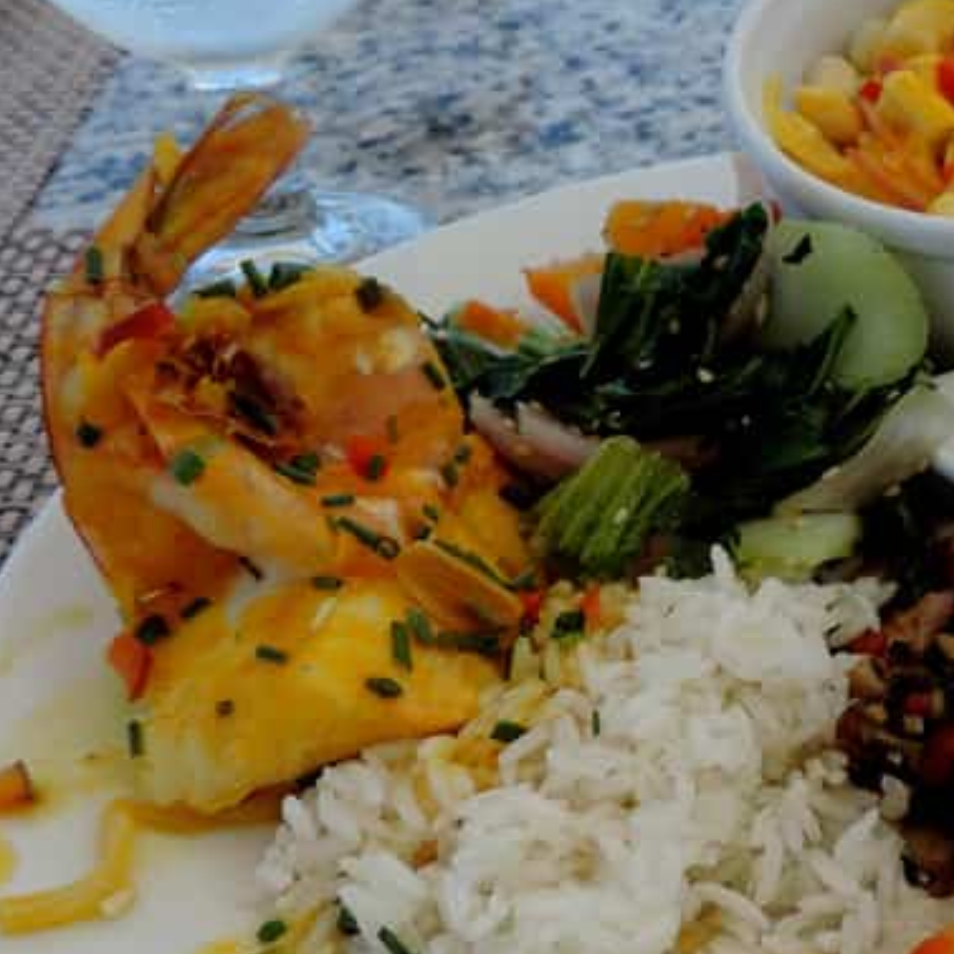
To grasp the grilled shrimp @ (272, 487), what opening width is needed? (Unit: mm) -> 60
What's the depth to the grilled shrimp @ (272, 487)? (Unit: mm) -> 423
